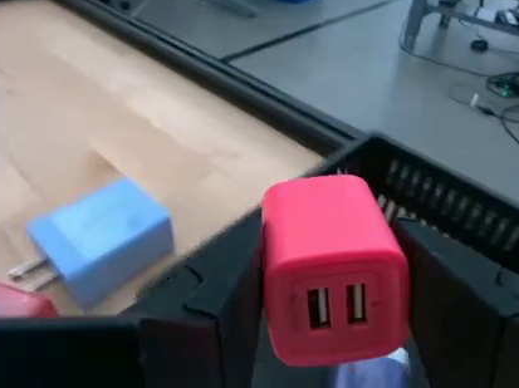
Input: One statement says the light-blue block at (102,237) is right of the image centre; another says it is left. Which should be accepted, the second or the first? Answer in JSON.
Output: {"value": "the second"}
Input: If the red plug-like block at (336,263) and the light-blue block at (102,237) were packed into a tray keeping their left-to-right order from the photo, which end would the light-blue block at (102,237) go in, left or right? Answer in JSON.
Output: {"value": "left"}
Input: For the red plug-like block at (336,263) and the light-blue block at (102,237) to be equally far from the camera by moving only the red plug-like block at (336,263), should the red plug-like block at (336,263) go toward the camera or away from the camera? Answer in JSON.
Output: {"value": "away from the camera"}
